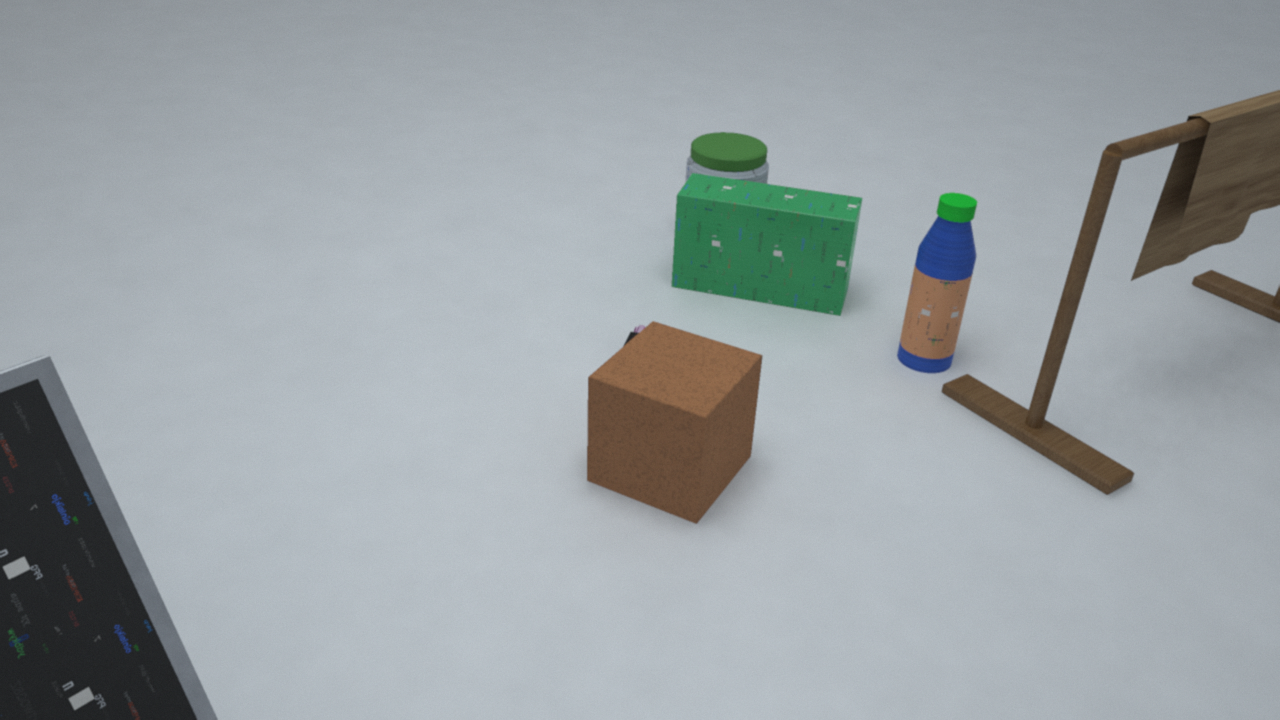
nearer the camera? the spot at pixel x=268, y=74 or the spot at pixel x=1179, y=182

the spot at pixel x=1179, y=182

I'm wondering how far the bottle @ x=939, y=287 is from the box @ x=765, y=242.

7.0 inches

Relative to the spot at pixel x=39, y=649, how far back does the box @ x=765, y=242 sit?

18.6 inches

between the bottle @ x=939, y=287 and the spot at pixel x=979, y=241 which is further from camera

the spot at pixel x=979, y=241

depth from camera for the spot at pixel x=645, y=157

51.7 inches

